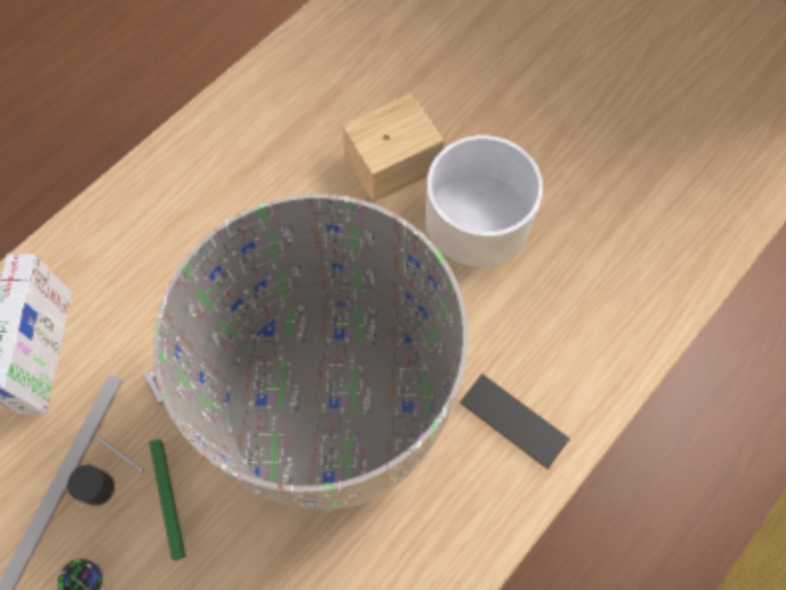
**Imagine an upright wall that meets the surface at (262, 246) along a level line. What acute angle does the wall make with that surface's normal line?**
88 degrees

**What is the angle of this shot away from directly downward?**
23 degrees

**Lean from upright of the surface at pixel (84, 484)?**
90 degrees

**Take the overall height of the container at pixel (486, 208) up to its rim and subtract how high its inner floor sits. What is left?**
6 cm

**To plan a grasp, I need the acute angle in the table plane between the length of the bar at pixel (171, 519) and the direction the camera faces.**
18 degrees

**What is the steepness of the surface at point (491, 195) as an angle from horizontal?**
0 degrees

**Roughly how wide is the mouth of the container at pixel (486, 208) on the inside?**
10 cm

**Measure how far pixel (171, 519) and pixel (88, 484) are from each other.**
7 cm

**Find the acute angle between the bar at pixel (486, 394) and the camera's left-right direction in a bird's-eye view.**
38 degrees

